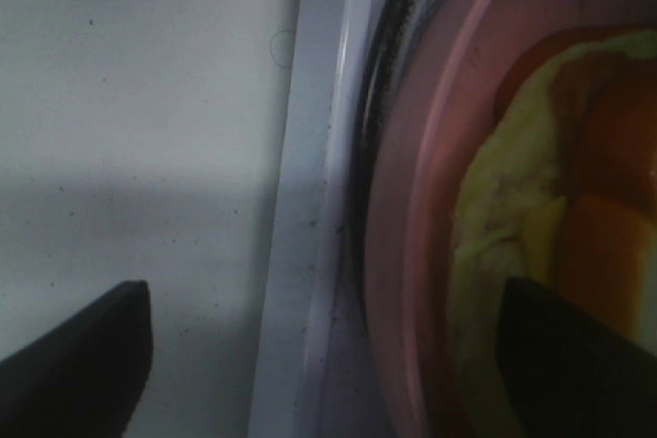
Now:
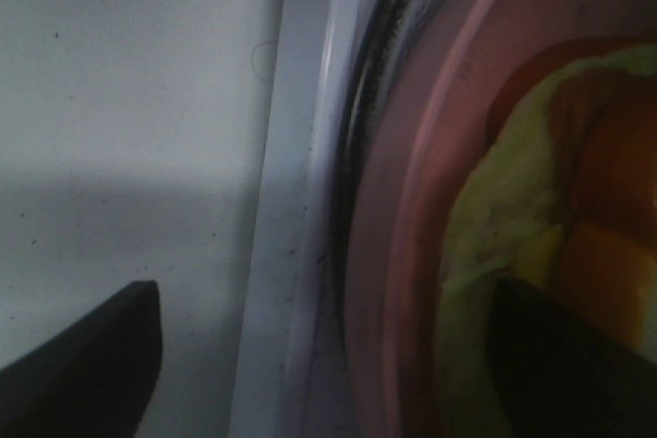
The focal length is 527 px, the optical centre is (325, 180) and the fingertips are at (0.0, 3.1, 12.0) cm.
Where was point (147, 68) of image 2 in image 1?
[173, 56]
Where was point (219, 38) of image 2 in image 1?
[239, 28]
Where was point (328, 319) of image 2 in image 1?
[347, 285]
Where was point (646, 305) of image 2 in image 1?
[644, 267]
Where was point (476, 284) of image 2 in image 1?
[486, 251]
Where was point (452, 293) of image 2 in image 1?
[463, 259]
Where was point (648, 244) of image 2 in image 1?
[645, 211]
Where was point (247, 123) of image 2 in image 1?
[266, 107]
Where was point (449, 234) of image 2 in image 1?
[460, 204]
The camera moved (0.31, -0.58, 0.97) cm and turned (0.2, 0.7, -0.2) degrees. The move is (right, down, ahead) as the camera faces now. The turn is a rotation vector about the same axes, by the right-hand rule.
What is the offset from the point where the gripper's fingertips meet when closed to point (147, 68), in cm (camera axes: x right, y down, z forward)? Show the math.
In image 1: (173, 56)
Lens distortion: small
Without the rotation = (173, 56) rotated by (-0.2, -0.7, 0.2) degrees = (167, 57)
Disparity in x = 167 - 147 = 20 px
Pixels from centre = 167 - 325 = -158 px
Depth = (focal length · move right - pixels from centre · move ahead) / disparity = (527 · 0.31 - (-158) · 0.97) / 20 = (163.37 - (-153.26)) / 20 = 316.63 / 20 = 15.8 cm
Right of the camera = (x - centre x) · depth / focal length = (147 - 325) · 15.8 / 527 = -5.3 cm
Down from the camera = (y - centre y) · depth / focal length = (68 - 180) · 15.8 / 527 = -3.4 cm
From the fingertips = (right, down, depth) - fingertips = (-5.3, -3.4, 15.8) - (0.0, 3.1, 12.0) = (-5.3, -6.5, 3.8) cm
Between the fingers? no
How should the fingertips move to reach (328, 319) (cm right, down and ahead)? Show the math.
In image 1: (347, 285)
Lens distortion: small
Without the rotation = (347, 285) rotated by (-0.2, -0.7, 0.2) degrees = (340, 287)
Disparity in y = 287 - 319 = -32 px
Pixels from centre = 287 - 180 = 107 px
Depth = (focal length · move down - pixels from centre · move ahead) / disparity = (527 · (-0.58) - 107 · 0.97) / (-32) = (-305.66 - 103.79) / (-32) = -409.45 / (-32) = 12.8 cm
Right of the camera = (x - centre x) · depth / focal length = (328 - 325) · 12.8 / 527 = 0.1 cm
Down from the camera = (y - centre y) · depth / focal length = (319 - 180) · 12.8 / 527 = 3.4 cm
From the fingertips = (right, down, depth) - fingertips = (0.1, 3.4, 12.8) - (0.0, 3.1, 12.0) = (0.1, 0.3, 0.8) cm
Between the fingers? maybe
